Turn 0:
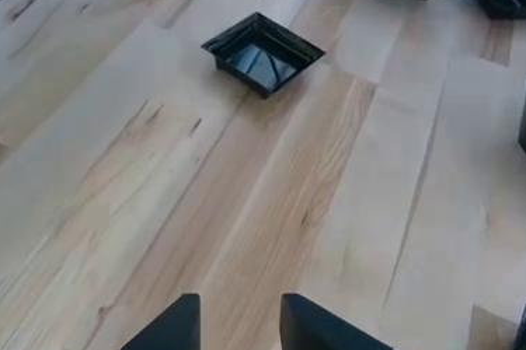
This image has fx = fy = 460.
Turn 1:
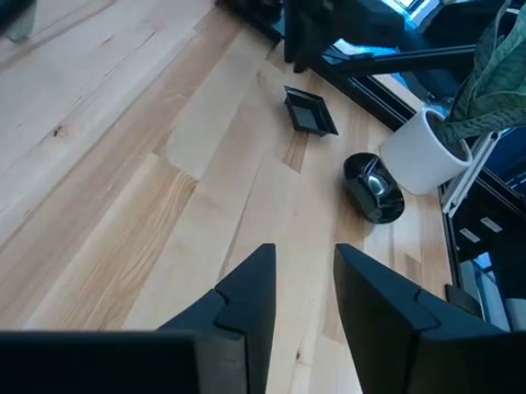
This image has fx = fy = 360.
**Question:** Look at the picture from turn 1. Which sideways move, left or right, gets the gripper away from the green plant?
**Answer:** left

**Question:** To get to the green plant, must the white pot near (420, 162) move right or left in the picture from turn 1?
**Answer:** right

